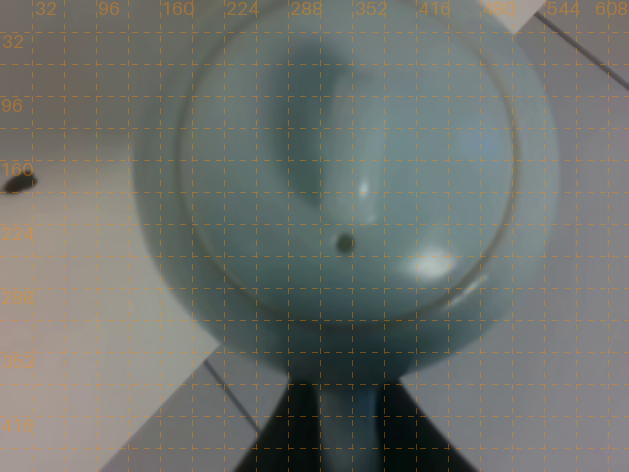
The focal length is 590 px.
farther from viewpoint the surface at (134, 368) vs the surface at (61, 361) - the surface at (134, 368)
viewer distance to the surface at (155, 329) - 0.33 metres
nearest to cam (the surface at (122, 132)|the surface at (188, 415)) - the surface at (122, 132)
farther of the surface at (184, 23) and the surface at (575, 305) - the surface at (575, 305)
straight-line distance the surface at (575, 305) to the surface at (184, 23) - 0.43 metres
